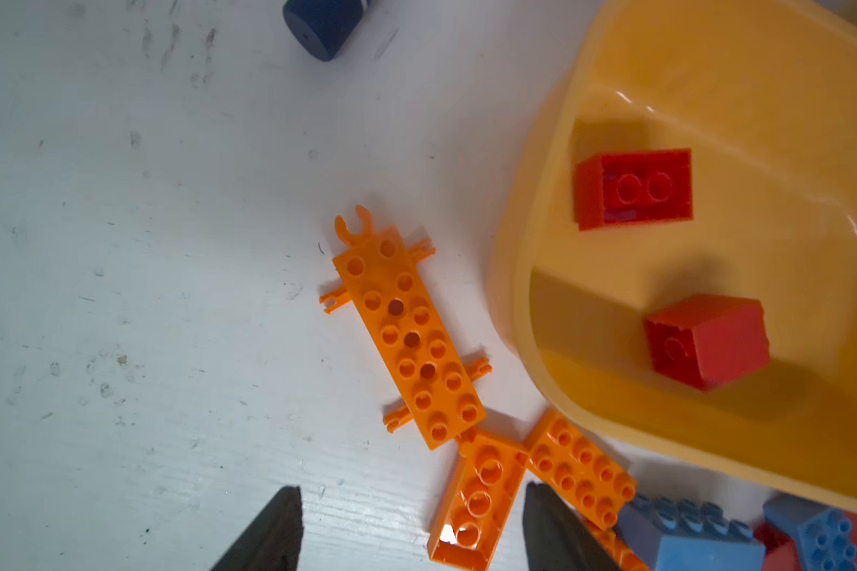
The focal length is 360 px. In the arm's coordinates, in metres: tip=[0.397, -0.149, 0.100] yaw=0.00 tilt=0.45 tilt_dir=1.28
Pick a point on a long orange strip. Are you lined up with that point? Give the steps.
Long orange strip: at (410, 339)
Where the gripper would land: (388, 400)
Error right in the image ≈ 0.010 m
Error up in the image ≈ 0.031 m
Image right, in the arm's axes = (cos(yaw), sin(yaw)) = (cos(0.00), sin(0.00)) = (1.000, 0.000)
Image up, in the arm's axes = (-sin(yaw), cos(yaw)) = (0.000, 1.000)
Move = error right × image right + error up × image up = 0.010 × (1.000, 0.000) + 0.031 × (0.000, 1.000) = (0.010, 0.031) m
New position = tip + move = (0.397, -0.149) + (0.010, 0.031) = (0.407, -0.118) m
Distance to move = √(0.010² + 0.031²) = 0.033 m
Lined up (within 0.02 m)? 0.033 ≥ 0.02, so no
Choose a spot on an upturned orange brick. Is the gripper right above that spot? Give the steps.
Upturned orange brick: at (478, 501)
Where the gripper would land: (388, 400)
Error right in the image ≈ 0.046 m
Error up in the image ≈ -0.050 m
Image right, in the arm's axes = (cos(yaw), sin(yaw)) = (cos(0.00), sin(0.00)) = (1.000, 0.000)
Image up, in the arm's axes = (-sin(yaw), cos(yaw)) = (0.000, 1.000)
Move = error right × image right + error up × image up = 0.046 × (1.000, 0.000) + (-0.050) × (0.000, 1.000) = (0.046, -0.050) m
New position = tip + move = (0.397, -0.149) + (0.046, -0.050) = (0.443, -0.199) m
Distance to move = √(0.046² + (-0.050)²) = 0.068 m
Lined up (within 0.02 m)? 0.068 ≥ 0.02, so no
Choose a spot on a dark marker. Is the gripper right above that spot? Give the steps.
Dark marker: at (325, 14)
Where the gripper would land: (388, 400)
Error right in the image ≈ -0.027 m
Error up in the image ≈ 0.159 m
Image right, in the arm's axes = (cos(yaw), sin(yaw)) = (cos(0.00), sin(0.00)) = (1.000, 0.000)
Image up, in the arm's axes = (-sin(yaw), cos(yaw)) = (0.000, 1.000)
Move = error right × image right + error up × image up = -0.027 × (1.000, 0.000) + 0.159 × (0.000, 1.000) = (-0.027, 0.159) m
New position = tip + move = (0.397, -0.149) + (-0.027, 0.159) = (0.370, 0.010) m
Distance to move = √((-0.027)² + 0.159²) = 0.161 m
Lined up (within 0.02 m)? 0.161 ≥ 0.02, so no
